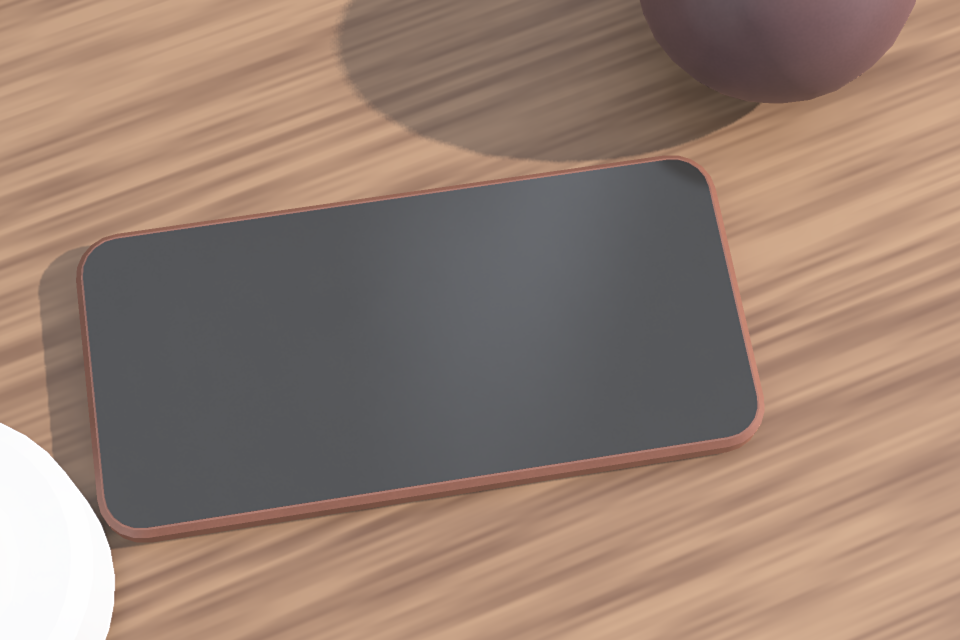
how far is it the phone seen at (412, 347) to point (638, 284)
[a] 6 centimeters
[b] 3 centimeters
a
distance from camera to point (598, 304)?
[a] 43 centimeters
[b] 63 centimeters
a
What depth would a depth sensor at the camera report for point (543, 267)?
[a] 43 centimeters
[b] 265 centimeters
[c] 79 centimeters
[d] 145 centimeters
a
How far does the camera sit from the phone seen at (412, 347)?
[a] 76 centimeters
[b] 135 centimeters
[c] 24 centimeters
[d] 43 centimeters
d
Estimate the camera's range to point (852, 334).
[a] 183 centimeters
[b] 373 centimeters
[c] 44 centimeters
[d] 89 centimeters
c
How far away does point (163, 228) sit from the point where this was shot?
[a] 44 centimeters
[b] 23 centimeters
a
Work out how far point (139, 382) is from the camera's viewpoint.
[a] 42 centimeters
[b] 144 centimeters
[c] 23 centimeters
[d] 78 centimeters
a
